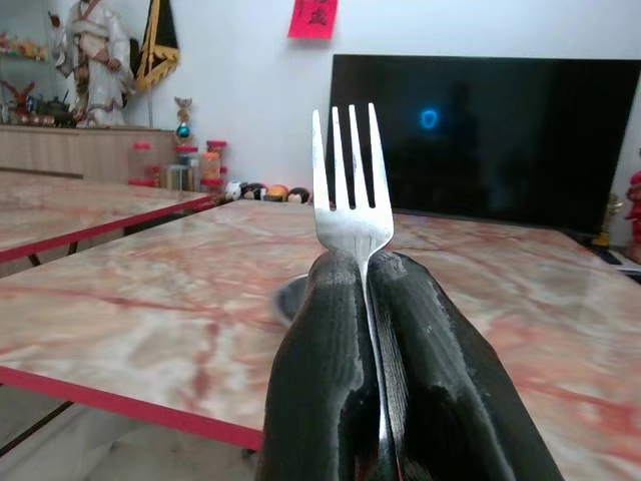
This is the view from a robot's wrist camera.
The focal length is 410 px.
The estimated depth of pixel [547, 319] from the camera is 48.1 cm.
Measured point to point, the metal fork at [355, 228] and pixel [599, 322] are 50.5 cm apart.
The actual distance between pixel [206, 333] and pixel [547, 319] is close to 39.7 cm.
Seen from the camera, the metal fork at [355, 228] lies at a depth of 11.2 cm.
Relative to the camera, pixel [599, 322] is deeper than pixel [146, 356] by 11.6 cm.
